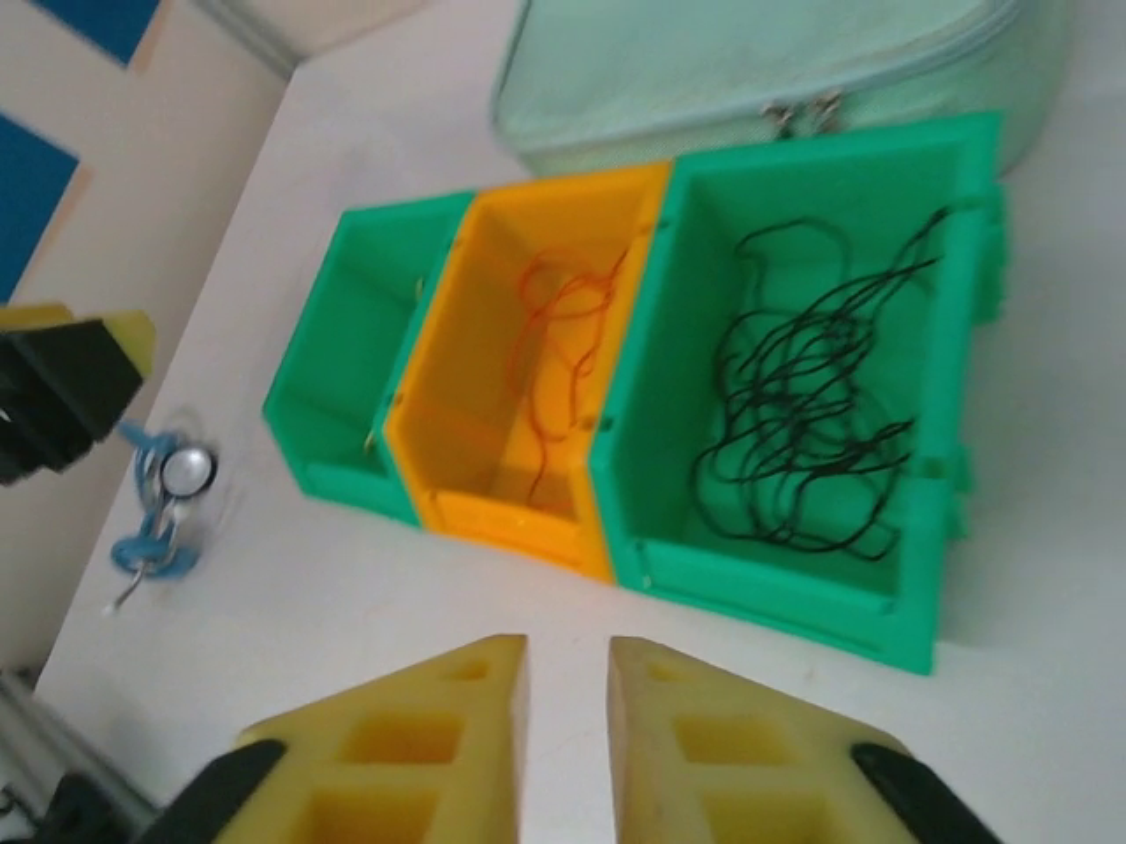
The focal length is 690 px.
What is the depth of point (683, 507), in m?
0.311
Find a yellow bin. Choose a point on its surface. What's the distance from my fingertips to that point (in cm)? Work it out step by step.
Where the fingertips would meet: pixel (569, 669), depth: about 9.4 cm
Yellow bin: pixel (495, 414), depth: about 38.6 cm
Forward = object depth - fingertip depth = 38.6 - 9.4 = 29.2 cm
Right of the fingertips: about -3.7 cm
Down from the fingertips: about -3.8 cm
Straight-line distance = sqrt(forward^2 + right^2 + down^2) = sqrt(29.2^2 + (-3.7)^2 + (-3.8)^2) = 29.7 cm
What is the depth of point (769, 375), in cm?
30.0
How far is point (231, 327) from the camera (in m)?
0.649
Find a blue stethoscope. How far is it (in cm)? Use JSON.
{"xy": [173, 466], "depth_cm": 56.9}
